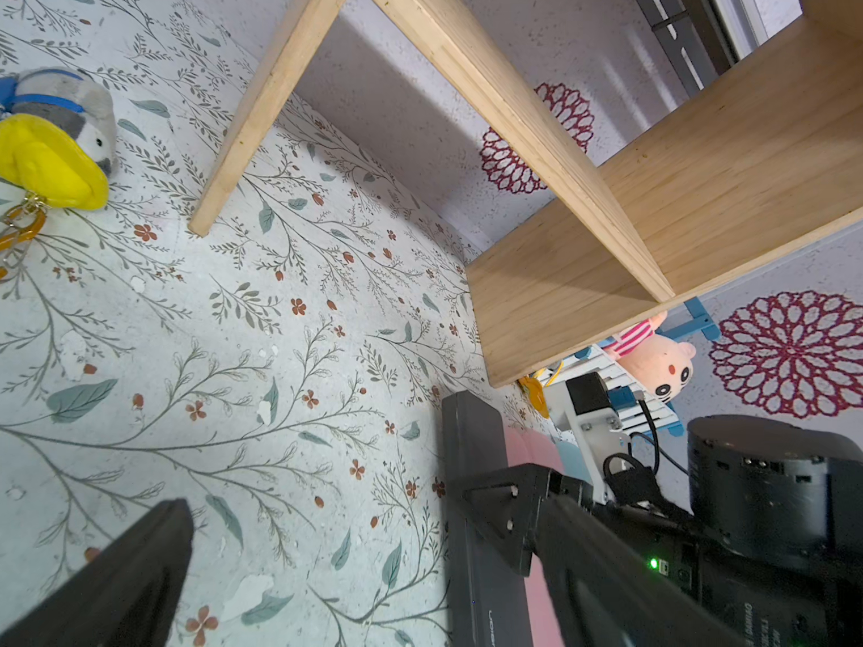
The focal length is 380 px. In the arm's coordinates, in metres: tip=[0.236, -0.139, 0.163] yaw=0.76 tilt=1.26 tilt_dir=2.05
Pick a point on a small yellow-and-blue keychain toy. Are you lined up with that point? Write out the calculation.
Small yellow-and-blue keychain toy: pixel (36, 128)
Spot straight below the gripper: (165, 577)
Error right in the image ≈ -0.143 m
Error up in the image ≈ 0.187 m
Image right, in the arm's axes = (cos(yaw), sin(yaw)) = (cos(0.76), sin(0.76)) = (0.725, 0.689)
Image up, in the arm's axes = (-sin(yaw), cos(yaw)) = (-0.689, 0.725)
Move = error right × image right + error up × image up = -0.143 × (0.725, 0.689) + 0.187 × (-0.689, 0.725) = (-0.233, 0.037) m
Target = tip + move = (0.236, -0.139) + (-0.233, 0.037) = (0.003, -0.102) m
Distance to move = √((-0.233)² + 0.037²) = 0.236 m
Lined up (within 0.02 m)? 0.236 ≥ 0.02, so no
